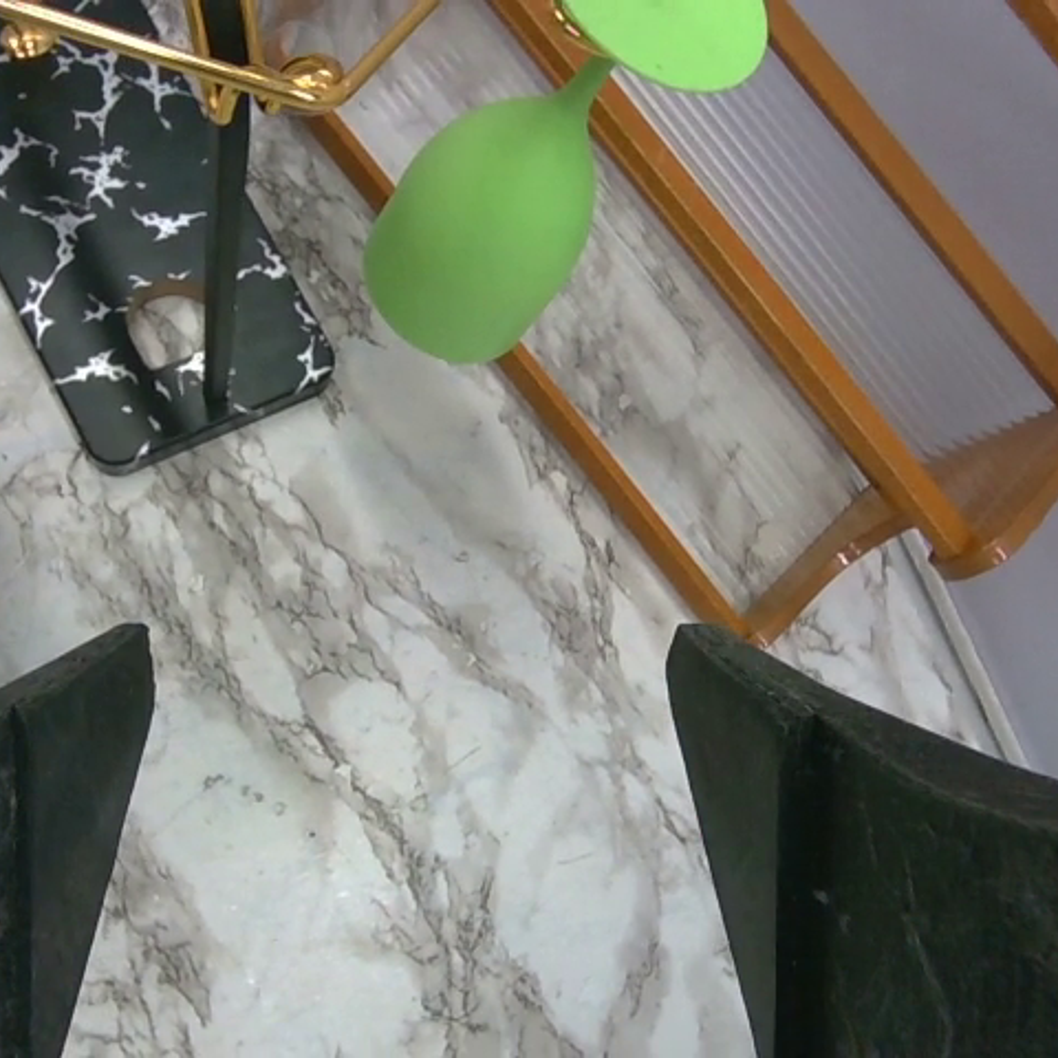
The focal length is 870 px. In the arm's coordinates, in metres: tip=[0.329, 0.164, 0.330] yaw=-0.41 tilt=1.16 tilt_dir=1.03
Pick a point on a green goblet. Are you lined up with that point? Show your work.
Green goblet: at (479, 236)
Spot straight below the gripper: (247, 724)
Error right in the image ≈ 0.057 m
Error up in the image ≈ 0.167 m
Image right, in the arm's axes = (cos(yaw), sin(yaw)) = (cos(-0.41), sin(-0.41)) = (0.917, -0.399)
Image up, in the arm's axes = (-sin(yaw), cos(yaw)) = (0.399, 0.917)
Move = error right × image right + error up × image up = 0.057 × (0.917, -0.399) + 0.167 × (0.399, 0.917) = (0.119, 0.130) m
Goal = tip + move = (0.329, 0.164) + (0.119, 0.130) = (0.448, 0.294) m
Distance to move = √(0.119² + 0.130²) = 0.176 m
Lined up (within 0.02 m)? 0.176 ≥ 0.02, so no
